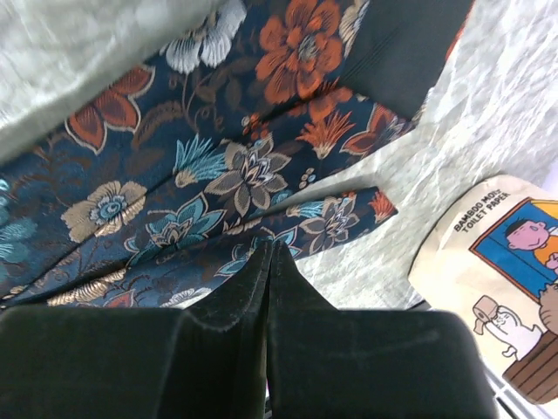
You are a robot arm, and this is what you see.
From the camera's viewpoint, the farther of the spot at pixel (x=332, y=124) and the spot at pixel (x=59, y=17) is the spot at pixel (x=332, y=124).
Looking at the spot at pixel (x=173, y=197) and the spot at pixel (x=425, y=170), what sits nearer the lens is the spot at pixel (x=173, y=197).
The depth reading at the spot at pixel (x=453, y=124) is eighteen centimetres.
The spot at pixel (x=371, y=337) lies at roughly three centimetres from the camera.
